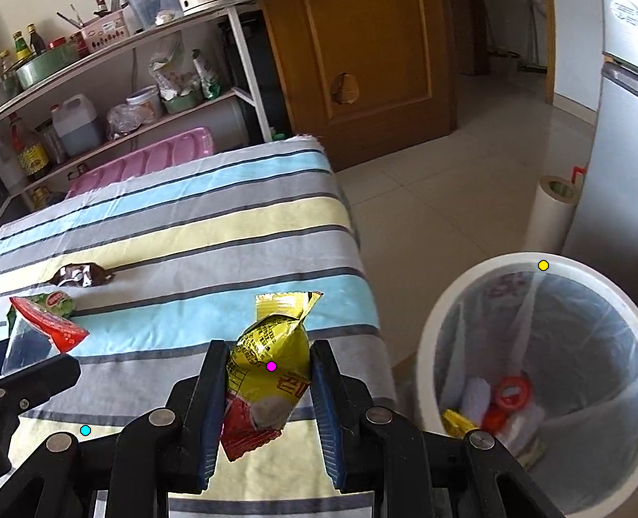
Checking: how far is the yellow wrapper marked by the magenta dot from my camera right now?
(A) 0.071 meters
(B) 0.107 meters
(B) 0.107 meters
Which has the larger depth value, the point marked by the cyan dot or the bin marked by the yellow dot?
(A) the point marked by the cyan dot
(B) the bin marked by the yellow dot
(B) the bin marked by the yellow dot
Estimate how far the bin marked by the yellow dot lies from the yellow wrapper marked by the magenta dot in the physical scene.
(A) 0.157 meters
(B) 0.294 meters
(B) 0.294 meters
